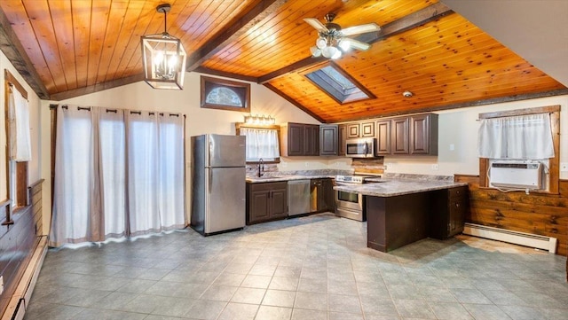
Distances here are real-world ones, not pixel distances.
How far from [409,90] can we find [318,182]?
2.69 meters

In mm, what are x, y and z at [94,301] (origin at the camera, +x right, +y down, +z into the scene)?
(-1788, 1340, 2623)

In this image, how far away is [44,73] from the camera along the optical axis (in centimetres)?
316

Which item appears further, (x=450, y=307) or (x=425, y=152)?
(x=425, y=152)

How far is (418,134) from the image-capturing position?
5191 millimetres

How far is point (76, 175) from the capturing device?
4172 millimetres

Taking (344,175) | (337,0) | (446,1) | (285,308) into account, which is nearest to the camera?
(446,1)

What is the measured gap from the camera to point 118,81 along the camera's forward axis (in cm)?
456

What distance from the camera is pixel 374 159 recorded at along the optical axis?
6316 millimetres

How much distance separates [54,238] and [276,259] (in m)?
3.26

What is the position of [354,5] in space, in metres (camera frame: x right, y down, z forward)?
(0.81, -1.77, 3.18)

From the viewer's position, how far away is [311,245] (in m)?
4.22

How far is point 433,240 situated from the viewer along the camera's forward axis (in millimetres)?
4484

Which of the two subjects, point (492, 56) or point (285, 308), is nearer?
point (285, 308)

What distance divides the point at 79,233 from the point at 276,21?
13.8ft

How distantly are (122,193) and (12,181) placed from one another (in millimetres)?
1917

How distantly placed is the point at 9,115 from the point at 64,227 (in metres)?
2.39

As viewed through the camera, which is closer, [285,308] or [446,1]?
[446,1]

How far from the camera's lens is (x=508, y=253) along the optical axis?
3900 millimetres

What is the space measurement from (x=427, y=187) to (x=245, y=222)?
3193mm

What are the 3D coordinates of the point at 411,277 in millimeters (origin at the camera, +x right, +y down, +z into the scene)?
(1436, 1331, 3135)

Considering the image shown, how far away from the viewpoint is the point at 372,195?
377 cm

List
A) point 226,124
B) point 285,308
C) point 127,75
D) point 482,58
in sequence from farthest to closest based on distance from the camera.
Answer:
point 226,124 > point 127,75 > point 482,58 > point 285,308
